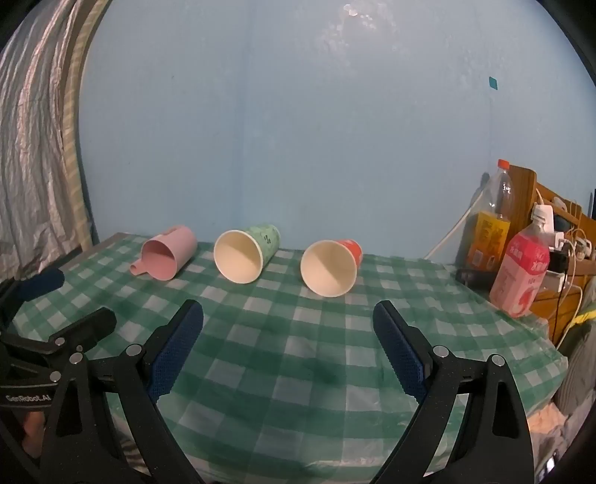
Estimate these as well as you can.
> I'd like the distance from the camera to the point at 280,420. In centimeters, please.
15.3 cm
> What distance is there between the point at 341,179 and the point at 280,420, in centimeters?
39.5 cm
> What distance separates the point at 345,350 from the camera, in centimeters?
23.6 cm
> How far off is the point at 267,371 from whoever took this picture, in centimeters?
20.5 cm
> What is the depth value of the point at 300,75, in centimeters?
35.0 cm
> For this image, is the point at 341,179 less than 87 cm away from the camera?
Yep
